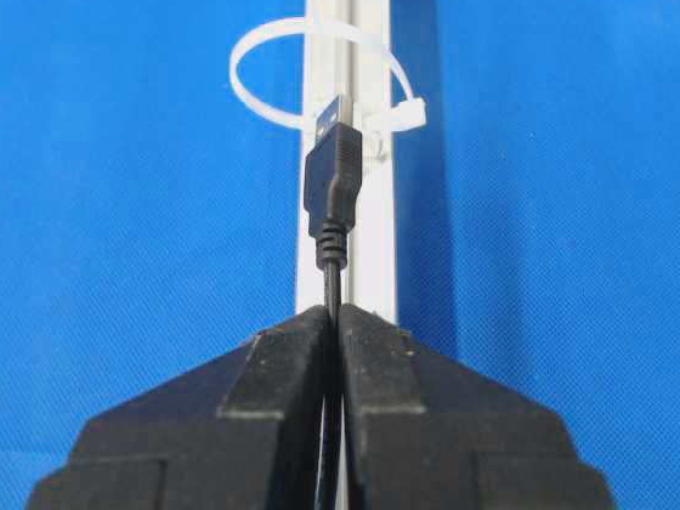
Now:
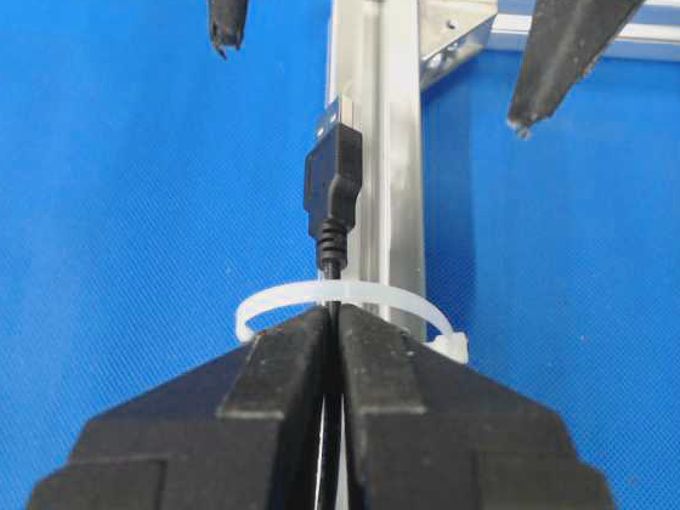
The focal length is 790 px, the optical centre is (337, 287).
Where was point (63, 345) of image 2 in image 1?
[87, 143]
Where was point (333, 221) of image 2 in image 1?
moved
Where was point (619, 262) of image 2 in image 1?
[565, 77]
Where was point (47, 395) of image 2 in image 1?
[76, 181]
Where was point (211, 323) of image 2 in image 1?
[213, 126]
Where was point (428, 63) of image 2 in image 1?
out of view
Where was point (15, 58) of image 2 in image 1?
out of view
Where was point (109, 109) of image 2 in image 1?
out of view
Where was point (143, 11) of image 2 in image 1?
out of view
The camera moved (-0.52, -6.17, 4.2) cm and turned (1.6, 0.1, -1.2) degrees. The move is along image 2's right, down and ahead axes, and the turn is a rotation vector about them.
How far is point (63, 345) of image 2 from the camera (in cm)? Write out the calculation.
In image 1: (87, 143)
Lens distortion: small
Without the rotation = (87, 143) rotated by (-1.6, -0.1, 1.2) degrees = (90, 160)
Parallax in y = 160 - 345 = -185 px
Pixels from centre = 160 - 287 = -127 px
Depth = (focal length × move down - pixels from centre × move ahead) / parallax = (790 × (-6.17) - (-127) × 4.2) / (-185) = (-4874.3 - (-533.4)) / (-185) = -4340.9 / (-185) = 23.5 cm
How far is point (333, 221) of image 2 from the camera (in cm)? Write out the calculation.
In image 1: it moved, so can't triangulate
Depth by eye ≈ 15.7 cm
